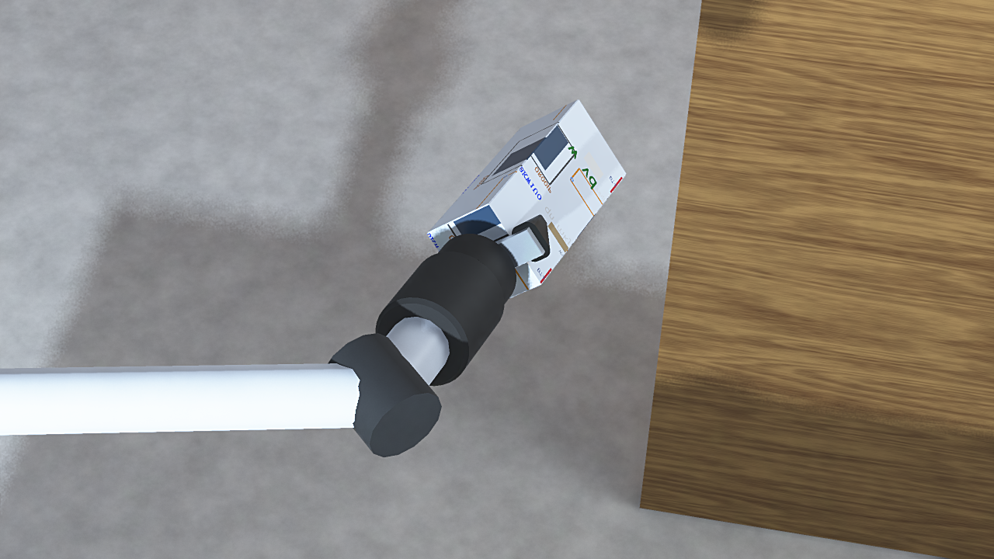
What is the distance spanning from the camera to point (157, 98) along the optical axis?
3.600m

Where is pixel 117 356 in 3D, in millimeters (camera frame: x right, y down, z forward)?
(-532, 108, 3253)

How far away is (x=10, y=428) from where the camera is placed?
1.476 m

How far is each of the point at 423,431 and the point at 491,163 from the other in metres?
0.328

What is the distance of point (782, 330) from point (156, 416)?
4.624 feet

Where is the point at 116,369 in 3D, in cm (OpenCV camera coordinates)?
(-24.6, 5.8, 149.8)

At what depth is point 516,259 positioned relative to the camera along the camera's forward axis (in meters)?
1.679

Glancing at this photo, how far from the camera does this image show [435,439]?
317.1cm

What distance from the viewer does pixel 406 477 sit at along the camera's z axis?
3127 mm

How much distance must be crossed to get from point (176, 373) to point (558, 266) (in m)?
1.912

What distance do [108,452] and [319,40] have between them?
2.832 feet

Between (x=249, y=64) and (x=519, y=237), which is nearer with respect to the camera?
(x=519, y=237)

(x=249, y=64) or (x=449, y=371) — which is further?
(x=249, y=64)

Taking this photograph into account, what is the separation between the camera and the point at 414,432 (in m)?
1.540

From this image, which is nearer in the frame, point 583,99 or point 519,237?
point 519,237

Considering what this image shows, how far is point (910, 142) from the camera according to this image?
2.521 m

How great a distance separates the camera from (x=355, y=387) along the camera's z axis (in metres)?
1.520
